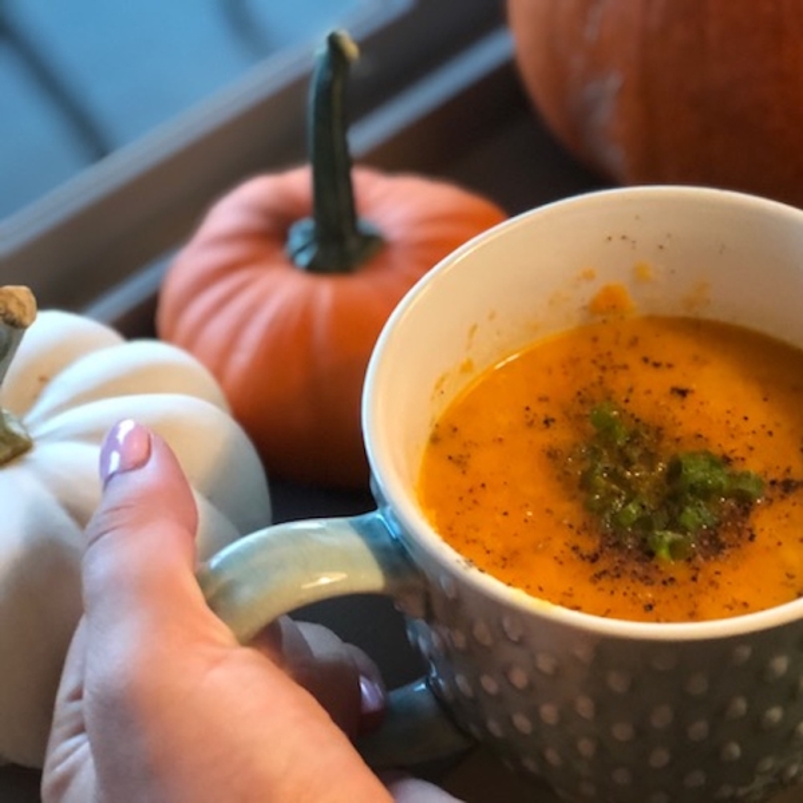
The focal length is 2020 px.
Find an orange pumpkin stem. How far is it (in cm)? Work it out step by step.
Location: (332, 175)
Endpoints: (332, 34), (332, 272)
Size in pixels = 272 - 34 = 238 px
Actual size ~ 6.5 cm
Distance = focal length * actual size / size in pixels = 2020 * 6.5 / 238 = 55.2 cm
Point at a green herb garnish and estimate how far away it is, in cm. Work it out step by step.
Location: (660, 487)
Endpoints: (582, 453), (742, 523)
Size in pixels = sqrt((742 - 582)**2 + (523 - 453)**2) = 175 px
Actual size ~ 3.7 cm
Distance = focal length * actual size / size in pixels = 2020 * 3.7 / 175 = 42.7 cm
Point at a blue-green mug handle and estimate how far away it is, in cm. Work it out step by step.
Location: (327, 576)
Endpoints: (260, 530), (461, 752)
Size in pixels = sqrt((461 - 260)**2 + (752 - 530)**2) = 299 px
Actual size ~ 6.0 cm
Distance = focal length * actual size / size in pixels = 2020 * 6.0 / 299 = 40.5 cm
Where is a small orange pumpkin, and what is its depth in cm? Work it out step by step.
Location: (309, 289)
Endpoints: (265, 466), (353, 48)
Size in pixels = sqrt((353 - 265)**2 + (466 - 48)**2) = 427 px
Actual size ~ 11.9 cm
Distance = focal length * actual size / size in pixels = 2020 * 11.9 / 427 = 56.3 cm
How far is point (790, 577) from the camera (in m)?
0.406
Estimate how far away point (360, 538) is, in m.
0.406
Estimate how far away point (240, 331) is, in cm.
56.4
